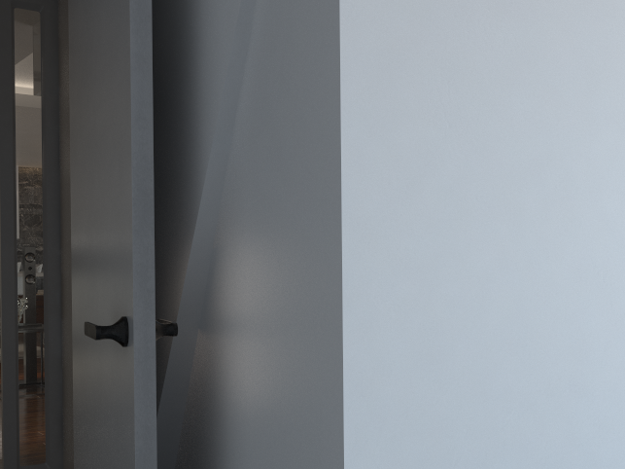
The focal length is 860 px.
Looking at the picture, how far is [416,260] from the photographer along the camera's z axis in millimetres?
1237

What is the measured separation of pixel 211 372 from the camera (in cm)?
185

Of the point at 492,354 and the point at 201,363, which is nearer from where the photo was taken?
the point at 492,354

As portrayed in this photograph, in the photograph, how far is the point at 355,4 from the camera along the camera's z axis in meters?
1.22

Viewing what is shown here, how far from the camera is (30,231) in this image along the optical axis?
4.64 m

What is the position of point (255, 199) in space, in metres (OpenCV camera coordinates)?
(-0.10, -0.06, 1.57)

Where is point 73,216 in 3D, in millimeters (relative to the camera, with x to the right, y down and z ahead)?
(-654, -47, 2508)

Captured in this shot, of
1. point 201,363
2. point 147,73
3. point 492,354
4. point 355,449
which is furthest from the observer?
point 201,363

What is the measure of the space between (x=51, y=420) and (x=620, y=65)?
393 cm

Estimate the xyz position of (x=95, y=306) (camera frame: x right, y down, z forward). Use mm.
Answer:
(-507, 172, 2125)

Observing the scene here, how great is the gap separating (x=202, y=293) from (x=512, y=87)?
879mm

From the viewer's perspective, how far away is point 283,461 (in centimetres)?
142

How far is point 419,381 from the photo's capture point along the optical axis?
48.5 inches

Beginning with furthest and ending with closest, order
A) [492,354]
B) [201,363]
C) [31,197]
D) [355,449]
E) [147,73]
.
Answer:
[31,197], [201,363], [147,73], [492,354], [355,449]

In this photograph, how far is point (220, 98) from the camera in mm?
1659

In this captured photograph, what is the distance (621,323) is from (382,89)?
57cm

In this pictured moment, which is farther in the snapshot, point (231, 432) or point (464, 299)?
point (231, 432)

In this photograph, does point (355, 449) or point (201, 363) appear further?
point (201, 363)

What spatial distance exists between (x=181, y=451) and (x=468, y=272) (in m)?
1.11

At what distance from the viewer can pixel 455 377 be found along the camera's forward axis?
1.26 m

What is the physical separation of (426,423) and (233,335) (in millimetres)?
565

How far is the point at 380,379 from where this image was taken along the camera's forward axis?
1.21 meters

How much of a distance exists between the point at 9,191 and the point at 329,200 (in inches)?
145
